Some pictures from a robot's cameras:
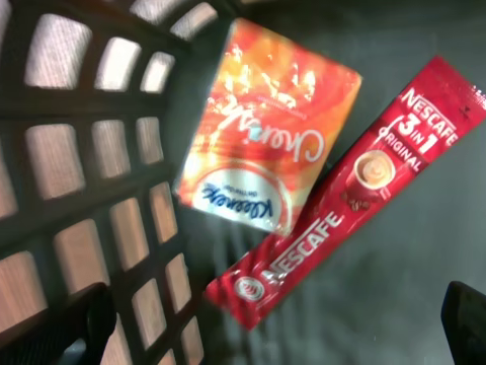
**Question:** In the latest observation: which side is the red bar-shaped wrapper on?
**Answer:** right

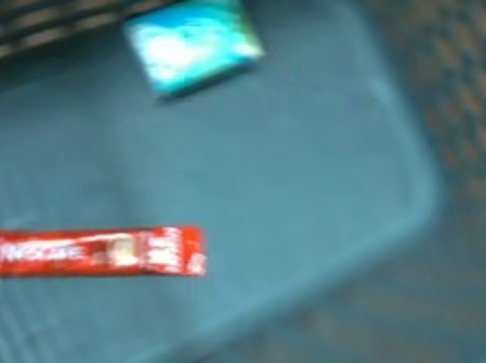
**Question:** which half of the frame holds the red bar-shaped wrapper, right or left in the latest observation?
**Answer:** left

